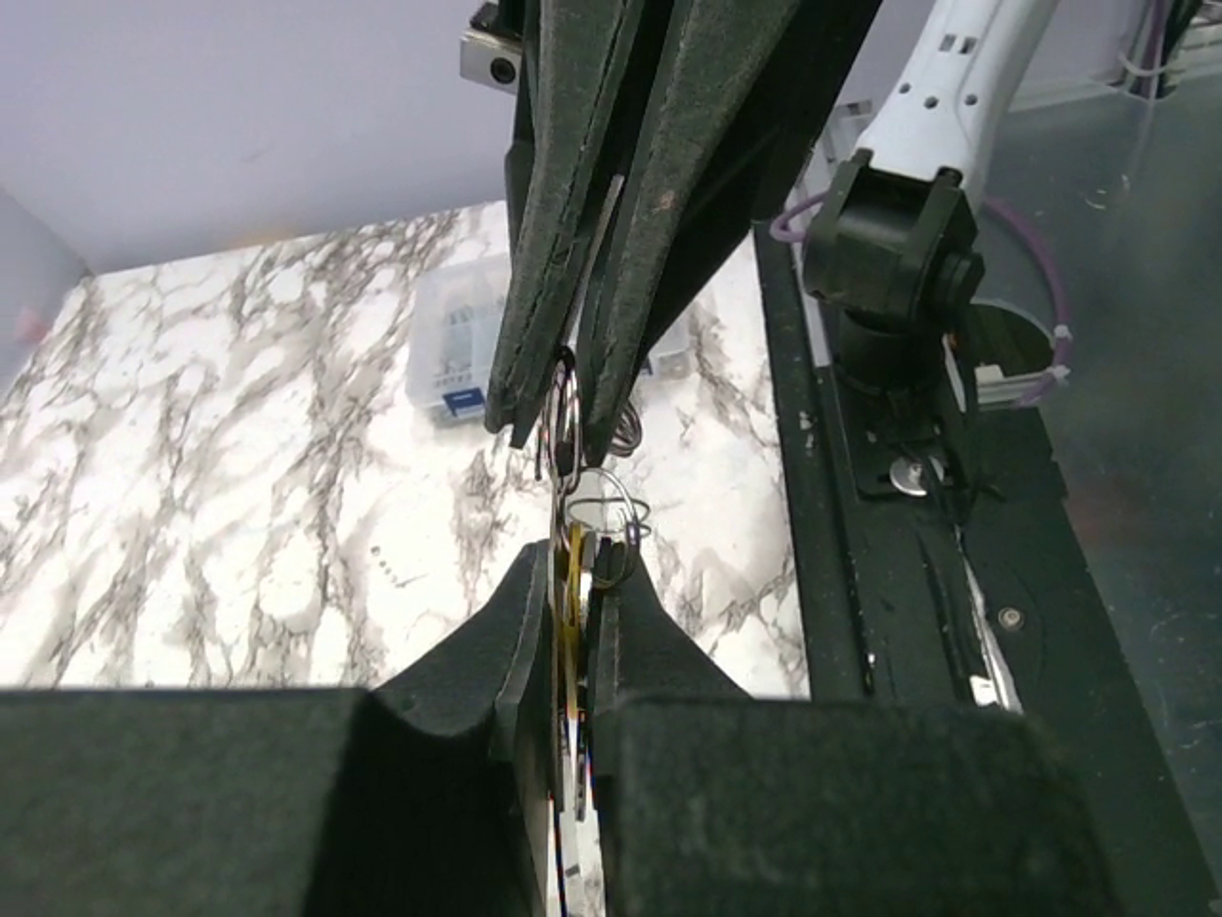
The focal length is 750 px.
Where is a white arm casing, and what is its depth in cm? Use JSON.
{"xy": [944, 109], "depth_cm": 36.4}
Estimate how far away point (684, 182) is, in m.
0.11
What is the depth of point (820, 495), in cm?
46.7
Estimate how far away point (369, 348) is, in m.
0.62
